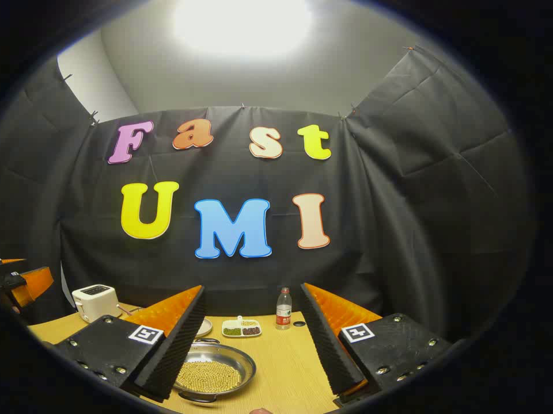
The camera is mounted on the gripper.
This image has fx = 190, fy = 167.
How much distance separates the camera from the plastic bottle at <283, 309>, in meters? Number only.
0.621
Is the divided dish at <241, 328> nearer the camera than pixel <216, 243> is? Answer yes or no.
yes
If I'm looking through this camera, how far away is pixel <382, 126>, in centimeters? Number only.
87.2
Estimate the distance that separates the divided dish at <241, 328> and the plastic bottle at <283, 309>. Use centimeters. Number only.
20.1
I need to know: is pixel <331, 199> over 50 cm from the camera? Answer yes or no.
yes
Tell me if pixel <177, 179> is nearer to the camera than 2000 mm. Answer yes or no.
yes
